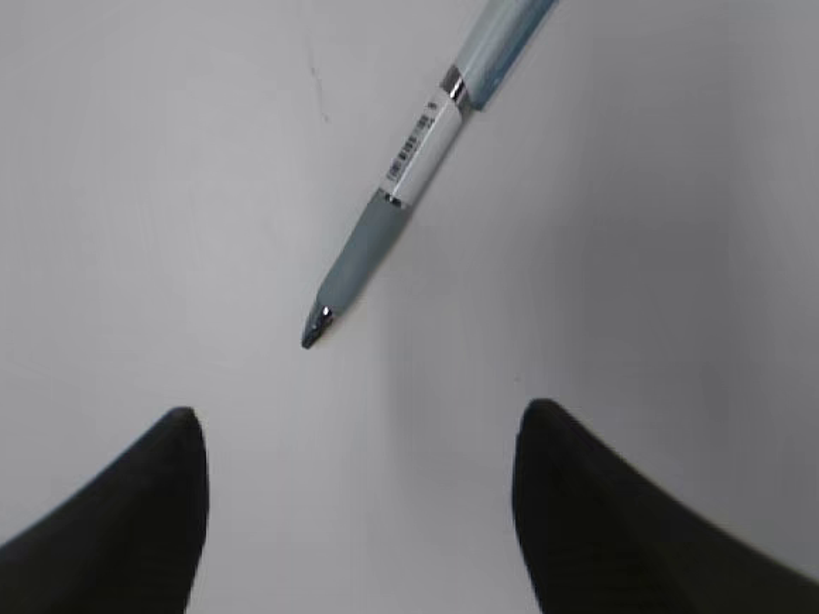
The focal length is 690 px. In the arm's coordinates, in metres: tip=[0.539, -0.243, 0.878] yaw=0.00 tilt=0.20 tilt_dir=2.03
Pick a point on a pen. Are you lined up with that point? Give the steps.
Pen: at (506, 24)
Spot straight below the gripper: (385, 316)
Gap right in the image: about 0.033 m
Gap up in the image: about 0.084 m
Image right, in the arm's axes = (cos(yaw), sin(yaw)) = (cos(0.00), sin(0.00)) = (1.000, 0.000)
Image up, in the arm's axes = (-sin(yaw), cos(yaw)) = (0.000, 1.000)
Move = gap right * image right + gap up * image up = 0.033 * (1.000, 0.000) + 0.084 * (0.000, 1.000) = (0.033, 0.084) m
New position = tip + move = (0.539, -0.243) + (0.033, 0.084) = (0.572, -0.159) m
Length of the move = sqrt(0.033^2 + 0.084^2) = 0.090 m
Lined up (within 0.02 m)? 0.090 >= 0.02, so no
